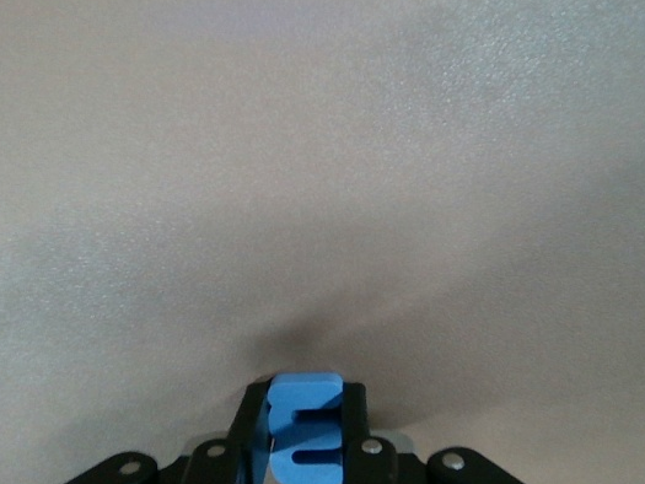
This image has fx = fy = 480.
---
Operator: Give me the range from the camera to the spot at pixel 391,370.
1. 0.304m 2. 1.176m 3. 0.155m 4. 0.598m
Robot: 3.
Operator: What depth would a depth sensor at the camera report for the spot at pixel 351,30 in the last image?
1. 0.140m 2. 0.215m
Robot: 1.
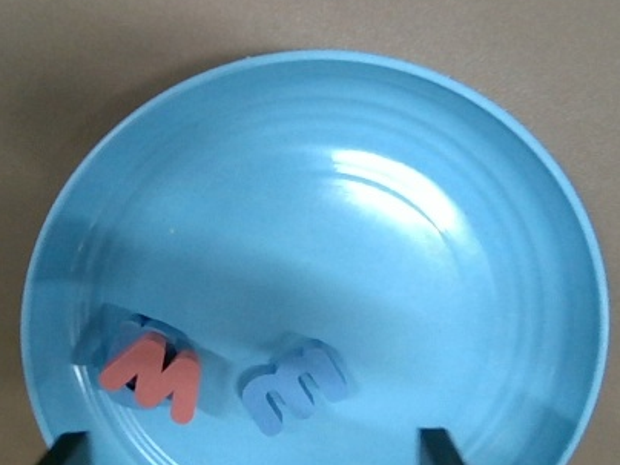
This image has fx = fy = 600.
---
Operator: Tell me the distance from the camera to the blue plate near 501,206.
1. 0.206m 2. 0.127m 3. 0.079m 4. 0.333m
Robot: 1.
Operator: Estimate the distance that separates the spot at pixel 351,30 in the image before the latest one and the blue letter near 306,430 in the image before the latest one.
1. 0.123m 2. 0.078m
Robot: 1.
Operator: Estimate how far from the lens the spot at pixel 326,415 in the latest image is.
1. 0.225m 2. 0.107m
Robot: 1.
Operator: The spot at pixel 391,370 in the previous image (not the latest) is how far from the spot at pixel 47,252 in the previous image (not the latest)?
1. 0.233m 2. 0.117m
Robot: 2.
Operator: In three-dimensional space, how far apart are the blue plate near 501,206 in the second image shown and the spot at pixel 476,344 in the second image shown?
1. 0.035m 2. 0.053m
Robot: 2.
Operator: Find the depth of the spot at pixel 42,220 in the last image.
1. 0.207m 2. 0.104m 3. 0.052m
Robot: 1.
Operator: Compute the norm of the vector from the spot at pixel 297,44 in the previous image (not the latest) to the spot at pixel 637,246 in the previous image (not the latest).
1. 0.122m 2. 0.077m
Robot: 1.
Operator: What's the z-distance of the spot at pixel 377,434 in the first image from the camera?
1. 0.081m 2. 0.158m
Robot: 2.
